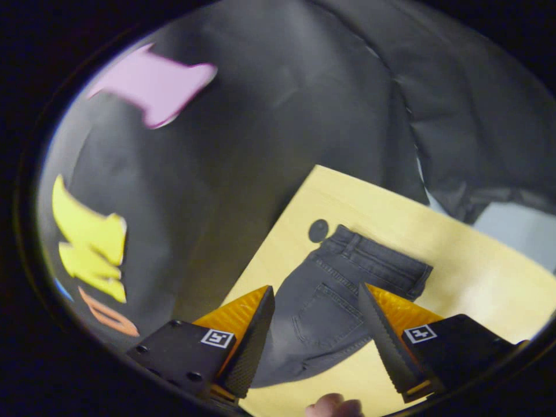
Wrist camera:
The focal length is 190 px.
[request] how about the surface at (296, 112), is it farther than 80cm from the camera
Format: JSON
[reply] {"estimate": false}
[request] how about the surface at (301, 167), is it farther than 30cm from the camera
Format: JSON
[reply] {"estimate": true}
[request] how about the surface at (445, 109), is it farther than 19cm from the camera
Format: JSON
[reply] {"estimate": true}
